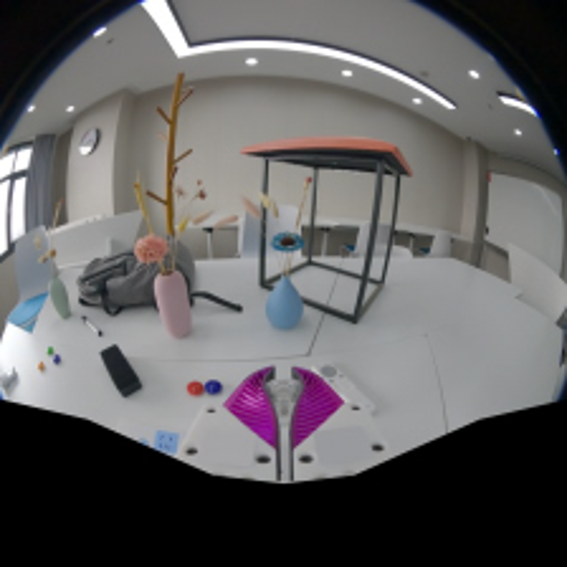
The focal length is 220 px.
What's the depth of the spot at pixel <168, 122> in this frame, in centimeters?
80.0 centimeters.

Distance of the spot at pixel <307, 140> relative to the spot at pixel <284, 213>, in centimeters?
105.0 centimeters.

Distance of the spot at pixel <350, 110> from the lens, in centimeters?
205.9 centimeters.

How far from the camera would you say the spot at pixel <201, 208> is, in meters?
2.419 meters.

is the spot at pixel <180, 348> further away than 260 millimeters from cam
Yes.

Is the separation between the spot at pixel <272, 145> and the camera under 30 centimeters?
No.

